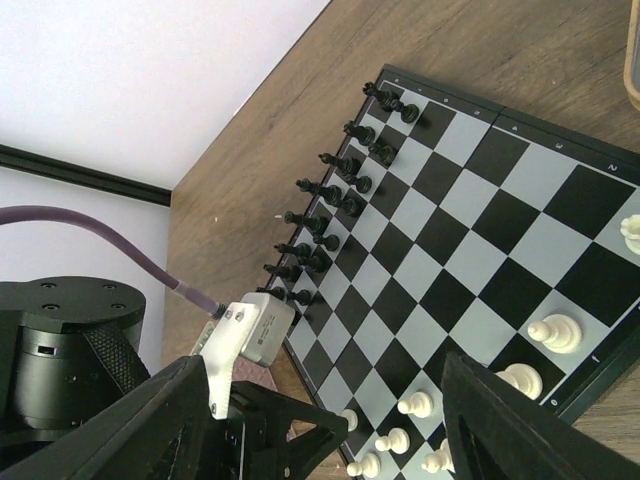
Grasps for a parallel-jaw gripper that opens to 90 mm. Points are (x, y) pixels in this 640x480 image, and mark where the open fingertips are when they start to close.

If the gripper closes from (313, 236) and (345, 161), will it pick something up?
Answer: No

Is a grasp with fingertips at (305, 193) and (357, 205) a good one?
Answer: Yes

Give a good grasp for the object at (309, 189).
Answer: [[319, 205], [330, 181]]

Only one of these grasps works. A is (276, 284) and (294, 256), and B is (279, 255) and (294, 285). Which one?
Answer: B

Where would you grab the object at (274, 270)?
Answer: [[283, 258], [289, 284]]

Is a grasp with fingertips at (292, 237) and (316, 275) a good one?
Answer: Yes

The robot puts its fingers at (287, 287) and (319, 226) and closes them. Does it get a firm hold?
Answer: No

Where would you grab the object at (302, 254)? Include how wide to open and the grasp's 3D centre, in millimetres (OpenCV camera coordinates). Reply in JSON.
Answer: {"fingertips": [[296, 268], [308, 240]], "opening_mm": 31, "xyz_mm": [-16, 15, 384]}

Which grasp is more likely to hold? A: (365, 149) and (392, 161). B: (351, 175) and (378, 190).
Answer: B

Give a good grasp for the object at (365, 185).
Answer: [[360, 165], [365, 204]]

